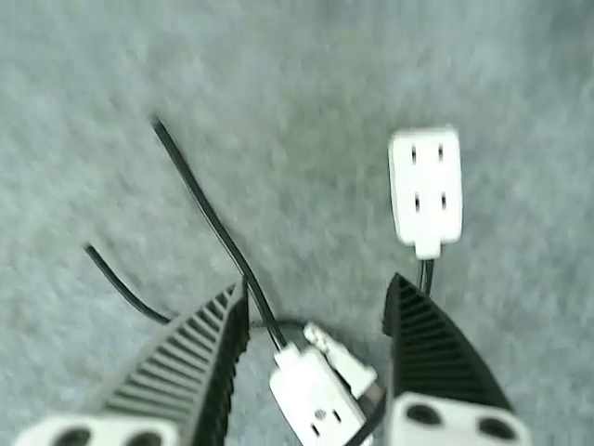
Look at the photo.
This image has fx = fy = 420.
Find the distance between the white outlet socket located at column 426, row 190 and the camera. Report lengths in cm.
18.7 cm
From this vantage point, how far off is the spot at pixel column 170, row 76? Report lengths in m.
0.214 m
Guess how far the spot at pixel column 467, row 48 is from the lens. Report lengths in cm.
19.9 cm
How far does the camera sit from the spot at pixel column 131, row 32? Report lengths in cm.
21.4 cm
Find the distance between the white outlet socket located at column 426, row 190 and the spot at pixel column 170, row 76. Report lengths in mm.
137 mm
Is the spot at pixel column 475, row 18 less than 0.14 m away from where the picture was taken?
nope
